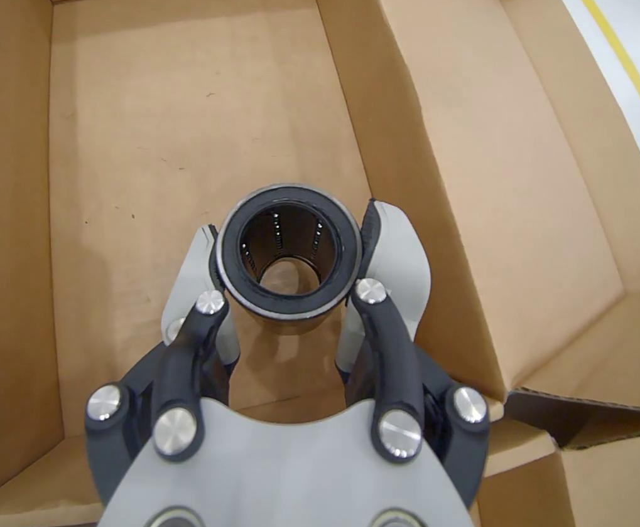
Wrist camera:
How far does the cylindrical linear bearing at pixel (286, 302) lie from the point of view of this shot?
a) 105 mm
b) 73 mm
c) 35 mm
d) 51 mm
a
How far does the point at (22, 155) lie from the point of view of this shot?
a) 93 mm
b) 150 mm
b
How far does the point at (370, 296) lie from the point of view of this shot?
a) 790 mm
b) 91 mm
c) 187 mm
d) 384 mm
b
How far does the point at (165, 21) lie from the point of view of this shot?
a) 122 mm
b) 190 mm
b
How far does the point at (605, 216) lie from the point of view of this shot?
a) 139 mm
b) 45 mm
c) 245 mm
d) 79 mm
c
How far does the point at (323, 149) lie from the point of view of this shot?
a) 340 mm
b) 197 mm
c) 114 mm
b
